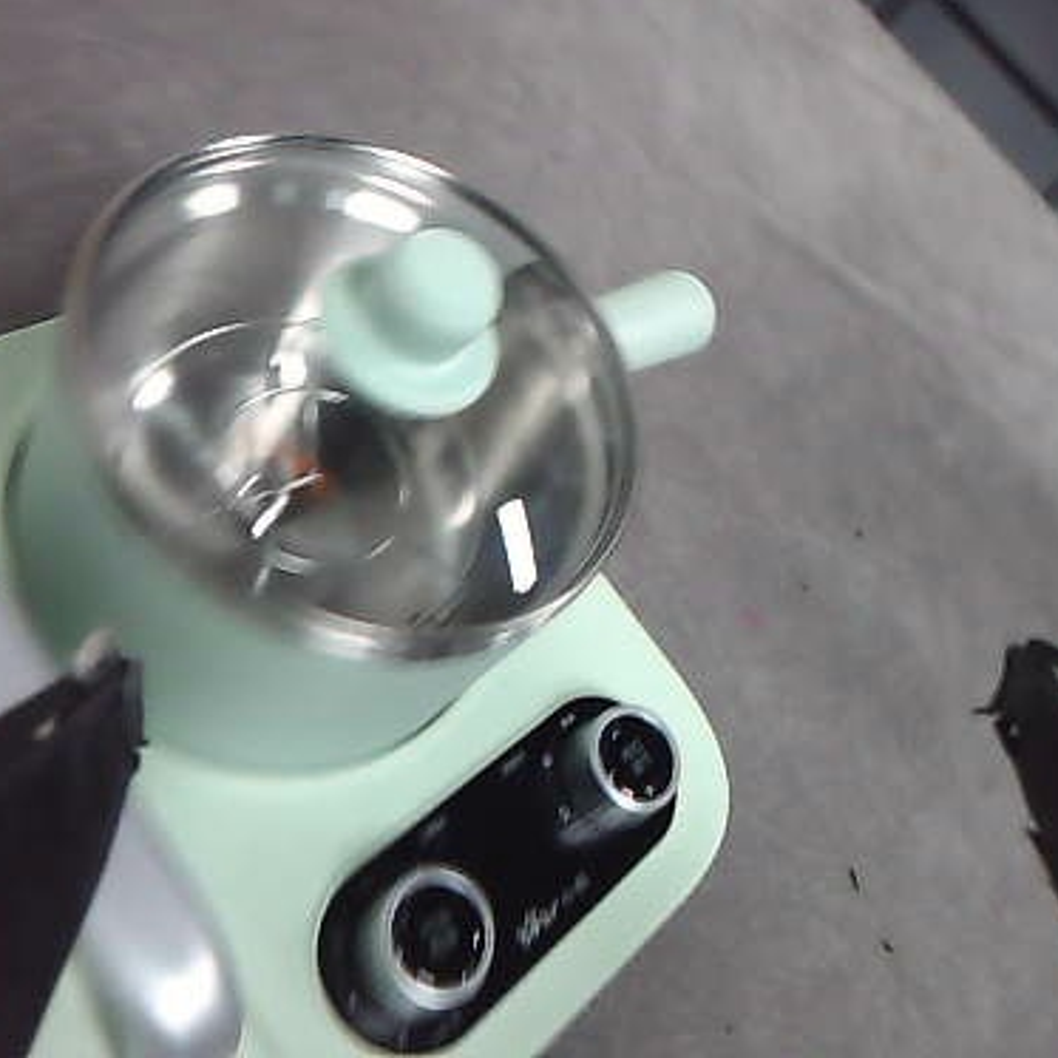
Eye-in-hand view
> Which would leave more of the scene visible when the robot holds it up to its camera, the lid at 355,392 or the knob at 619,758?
the knob
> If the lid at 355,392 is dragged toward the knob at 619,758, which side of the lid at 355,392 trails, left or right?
left
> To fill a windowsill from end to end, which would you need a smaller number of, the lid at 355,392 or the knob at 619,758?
the lid
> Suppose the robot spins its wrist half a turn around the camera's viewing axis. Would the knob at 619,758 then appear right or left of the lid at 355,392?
left
